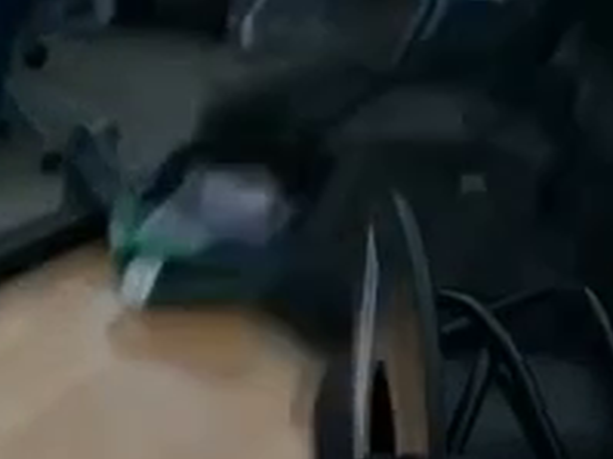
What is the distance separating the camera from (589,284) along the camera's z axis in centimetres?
16.2

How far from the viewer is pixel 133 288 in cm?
49.7

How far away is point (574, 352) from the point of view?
0.150 metres

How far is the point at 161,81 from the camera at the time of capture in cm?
410.7

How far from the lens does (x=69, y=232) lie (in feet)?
1.811

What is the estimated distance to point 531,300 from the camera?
16.2cm

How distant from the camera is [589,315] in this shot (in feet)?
0.509

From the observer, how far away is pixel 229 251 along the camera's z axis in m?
0.509

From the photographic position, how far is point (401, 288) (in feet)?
0.417

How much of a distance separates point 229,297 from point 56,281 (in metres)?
0.088

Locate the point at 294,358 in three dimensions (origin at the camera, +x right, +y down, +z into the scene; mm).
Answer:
(-6, 62, 470)

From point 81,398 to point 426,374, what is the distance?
32.8 cm

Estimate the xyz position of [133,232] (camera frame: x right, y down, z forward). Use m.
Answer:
(-0.089, 0.003, 0.524)

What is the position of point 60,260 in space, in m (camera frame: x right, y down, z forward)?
(-0.131, 0.018, 0.540)
